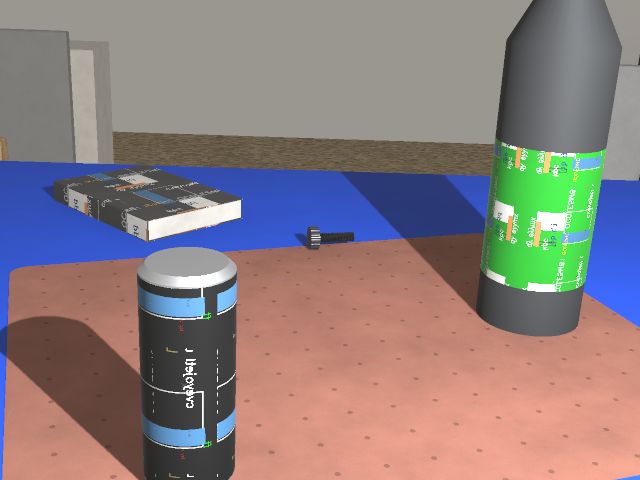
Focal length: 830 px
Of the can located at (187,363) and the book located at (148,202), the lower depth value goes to the can.
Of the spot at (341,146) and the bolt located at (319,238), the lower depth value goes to the bolt located at (319,238).
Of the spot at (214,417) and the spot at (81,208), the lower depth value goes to the spot at (214,417).
